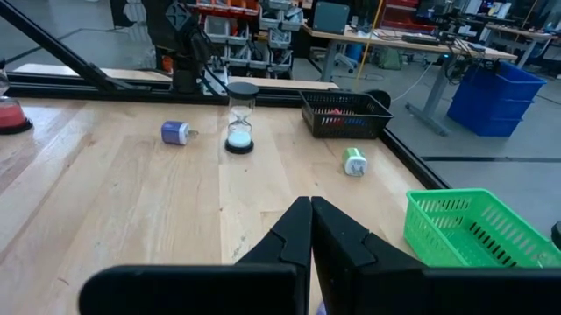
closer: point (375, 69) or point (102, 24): Point (102, 24)
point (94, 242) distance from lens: 0.27 meters
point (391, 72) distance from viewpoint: 4.26 meters
